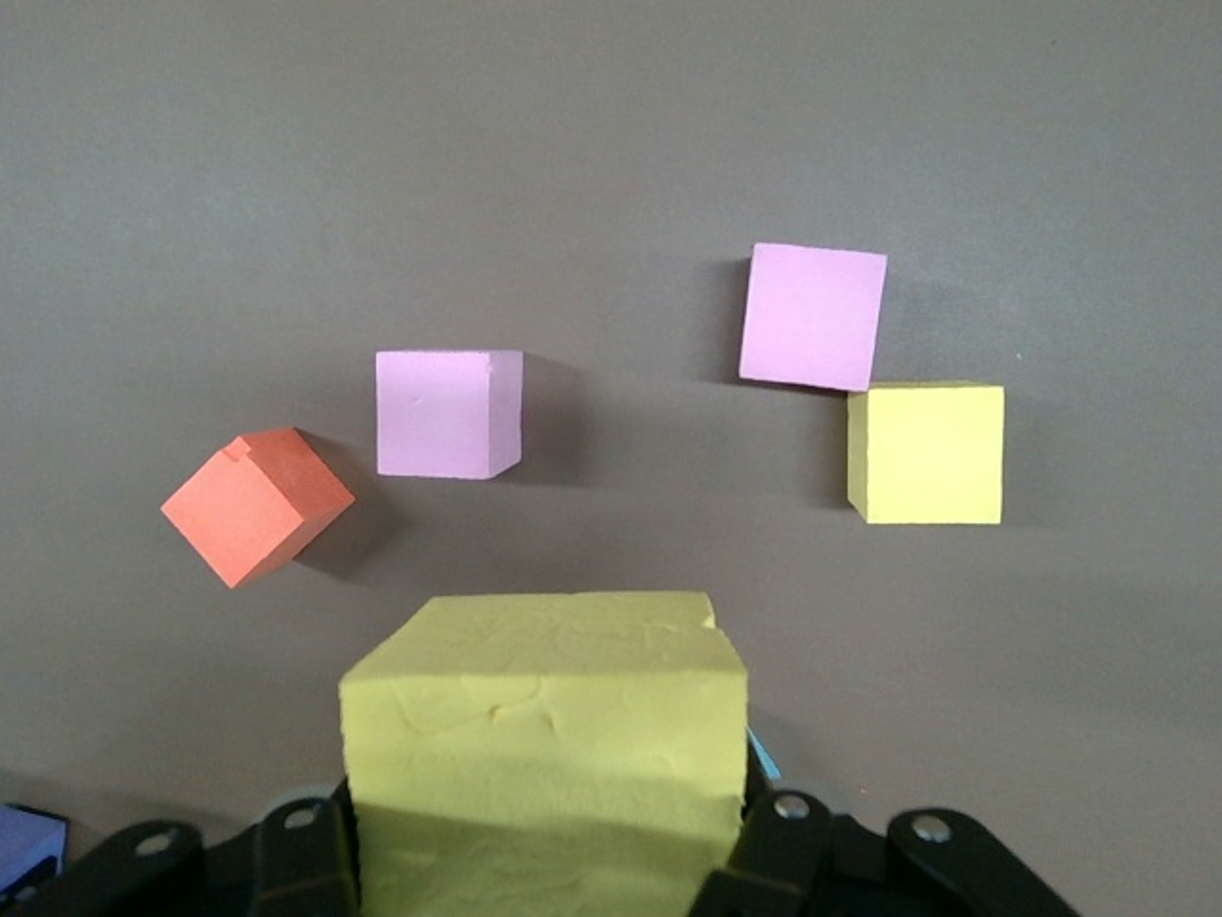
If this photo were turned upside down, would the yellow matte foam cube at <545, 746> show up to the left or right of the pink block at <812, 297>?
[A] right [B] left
A
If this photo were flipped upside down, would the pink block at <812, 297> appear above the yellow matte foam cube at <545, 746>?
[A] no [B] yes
A
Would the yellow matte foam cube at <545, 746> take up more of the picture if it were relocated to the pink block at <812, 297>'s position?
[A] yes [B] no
B
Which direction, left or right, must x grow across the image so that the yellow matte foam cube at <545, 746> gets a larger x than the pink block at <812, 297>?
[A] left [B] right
A
